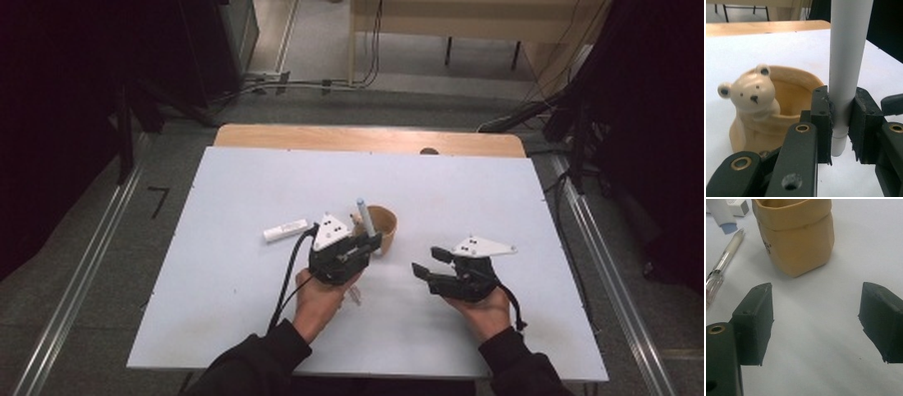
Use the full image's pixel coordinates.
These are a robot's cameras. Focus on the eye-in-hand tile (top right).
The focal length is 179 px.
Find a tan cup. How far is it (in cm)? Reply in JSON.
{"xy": [770, 119], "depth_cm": 12.8}
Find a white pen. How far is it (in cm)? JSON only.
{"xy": [849, 62], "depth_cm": 7.9}
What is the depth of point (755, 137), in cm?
14.0
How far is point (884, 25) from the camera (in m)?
0.991
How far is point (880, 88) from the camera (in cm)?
34.2
